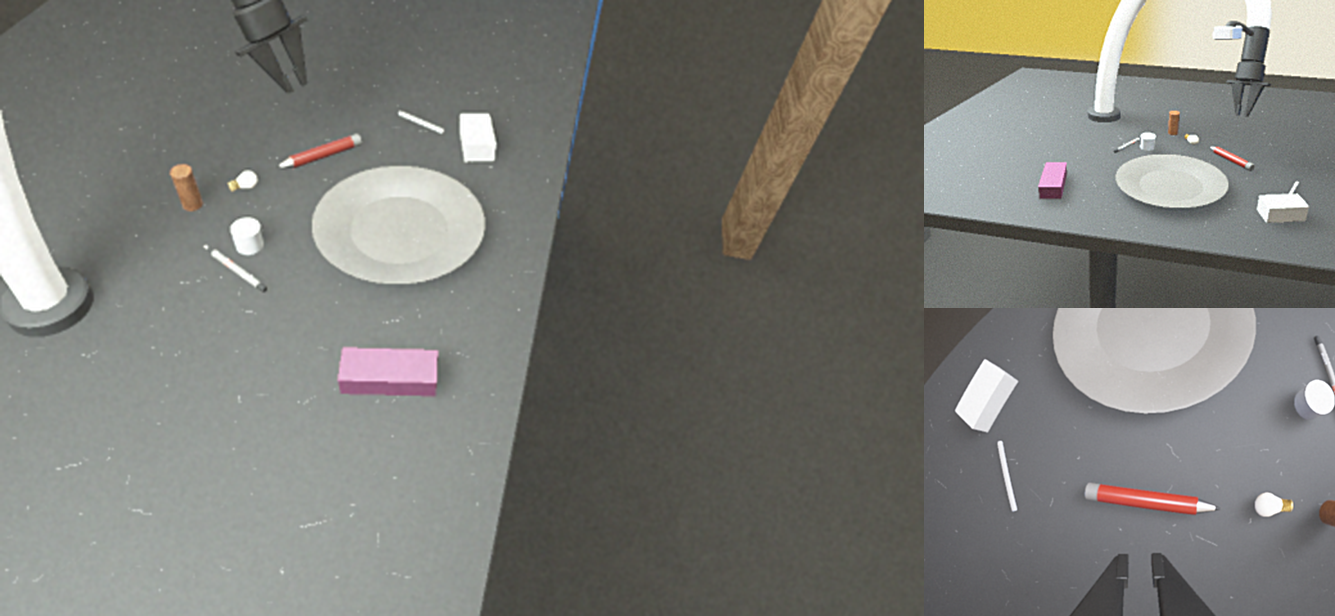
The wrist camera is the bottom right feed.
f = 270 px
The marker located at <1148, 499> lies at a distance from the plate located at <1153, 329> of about 0.18 meters.
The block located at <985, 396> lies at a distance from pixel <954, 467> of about 0.12 meters.
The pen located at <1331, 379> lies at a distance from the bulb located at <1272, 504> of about 0.15 meters.
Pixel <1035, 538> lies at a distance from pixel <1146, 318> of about 0.27 meters.
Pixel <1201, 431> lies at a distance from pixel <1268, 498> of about 0.09 meters.
